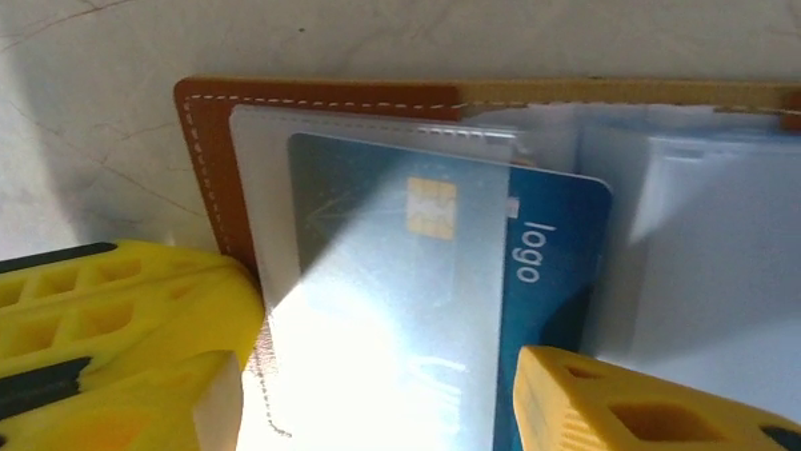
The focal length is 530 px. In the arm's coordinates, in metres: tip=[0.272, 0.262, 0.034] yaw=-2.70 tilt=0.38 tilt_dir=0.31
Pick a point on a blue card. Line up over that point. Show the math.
Blue card: at (555, 246)
Where the gripper would land: (399, 334)
Gap right in the picture ≈ 0.026 m
Gap up in the picture ≈ 0.027 m
Picture right, in the arm's axes = (cos(yaw), sin(yaw)) = (cos(-2.70), sin(-2.70)) = (-0.904, -0.427)
Picture up, in the arm's axes = (-sin(yaw), cos(yaw)) = (0.427, -0.904)
Move = gap right × picture right + gap up × picture up = 0.026 × (-0.904, -0.427) + 0.027 × (0.427, -0.904) = (-0.012, -0.036) m
Target = tip + move = (0.272, 0.262) + (-0.012, -0.036) = (0.260, 0.226) m
Distance to move = √((-0.012)² + (-0.036)²) = 0.038 m
Lined up before the move (within 0.02 m)? 0.038 ≥ 0.02, so no
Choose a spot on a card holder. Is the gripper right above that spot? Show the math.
Card holder: at (208, 146)
Where the gripper would land: (399, 334)
Gap right in the picture ≈ -0.041 m
Gap up in the picture ≈ 0.034 m
Picture right, in the arm's axes = (cos(yaw), sin(yaw)) = (cos(-2.70), sin(-2.70)) = (-0.904, -0.427)
Picture up, in the arm's axes = (-sin(yaw), cos(yaw)) = (0.427, -0.904)
Move = gap right × picture right + gap up × picture up = -0.041 × (-0.904, -0.427) + 0.034 × (0.427, -0.904) = (0.052, -0.013) m
Target = tip + move = (0.272, 0.262) + (0.052, -0.013) = (0.324, 0.249) m
Distance to move = √(0.052² + (-0.013)²) = 0.054 m
Lined up (within 0.02 m)? 0.054 ≥ 0.02, so no
